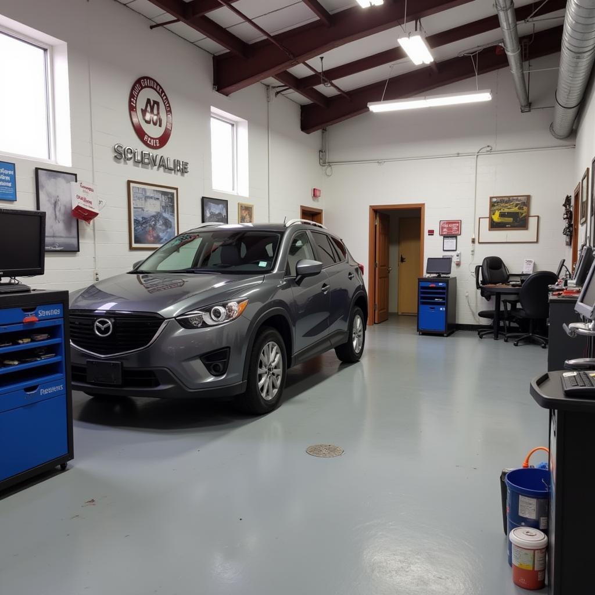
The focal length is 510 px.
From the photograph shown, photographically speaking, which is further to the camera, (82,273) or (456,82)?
(456,82)

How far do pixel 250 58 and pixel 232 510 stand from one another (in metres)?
6.05

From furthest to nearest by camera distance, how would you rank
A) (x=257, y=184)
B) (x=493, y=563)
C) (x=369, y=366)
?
(x=257, y=184) > (x=369, y=366) > (x=493, y=563)

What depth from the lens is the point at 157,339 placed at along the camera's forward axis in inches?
130

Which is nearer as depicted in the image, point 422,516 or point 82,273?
point 422,516

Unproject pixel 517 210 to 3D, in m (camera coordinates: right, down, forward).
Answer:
(3.73, -1.48, 8.69)

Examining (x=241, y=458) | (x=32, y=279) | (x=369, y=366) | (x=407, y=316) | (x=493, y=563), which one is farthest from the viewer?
(x=407, y=316)

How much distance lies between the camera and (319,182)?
1011 centimetres

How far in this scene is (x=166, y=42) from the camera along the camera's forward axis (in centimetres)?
609

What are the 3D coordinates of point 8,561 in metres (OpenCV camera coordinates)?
(-1.14, 1.04, 2.03)

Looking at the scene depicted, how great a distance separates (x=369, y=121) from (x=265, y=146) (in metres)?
2.50

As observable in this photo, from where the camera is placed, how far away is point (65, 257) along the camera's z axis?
4.84m

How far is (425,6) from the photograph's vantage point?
5.97 meters

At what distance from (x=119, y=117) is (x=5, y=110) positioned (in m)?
1.16

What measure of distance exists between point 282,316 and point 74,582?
2432 mm

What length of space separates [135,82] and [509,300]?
20.8ft

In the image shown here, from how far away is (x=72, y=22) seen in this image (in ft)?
16.0

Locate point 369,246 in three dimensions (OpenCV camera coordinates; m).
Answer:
(1.39, -0.98, 9.84)

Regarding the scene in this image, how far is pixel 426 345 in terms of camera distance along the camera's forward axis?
734cm

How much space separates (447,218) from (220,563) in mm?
8174

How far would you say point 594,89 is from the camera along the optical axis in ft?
18.2

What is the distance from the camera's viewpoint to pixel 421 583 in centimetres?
189

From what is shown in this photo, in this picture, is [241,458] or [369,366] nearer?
[241,458]
